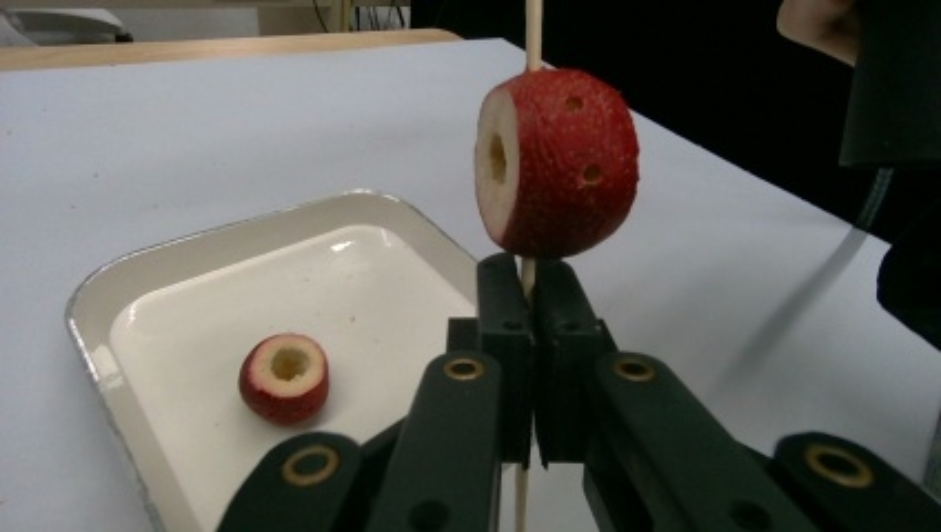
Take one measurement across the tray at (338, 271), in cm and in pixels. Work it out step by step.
Physical size ≈ 15.0 cm
Opposite edges: (110, 418), (474, 260)
Size in the image = √((474 - 110)² + (418 - 260)²) = 397 px
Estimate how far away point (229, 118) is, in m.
0.321
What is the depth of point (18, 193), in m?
0.230
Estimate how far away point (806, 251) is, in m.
0.343
